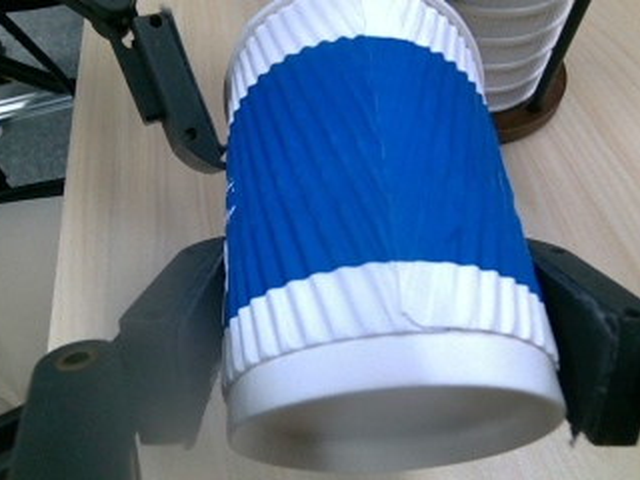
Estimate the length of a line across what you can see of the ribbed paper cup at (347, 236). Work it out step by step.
True size ~ 5.3 cm
Endpoints: (227, 236), (523, 236)
Apparent size = 523 - 227 = 296 px
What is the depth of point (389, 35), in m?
0.084
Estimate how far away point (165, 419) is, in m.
0.070
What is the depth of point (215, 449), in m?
0.186
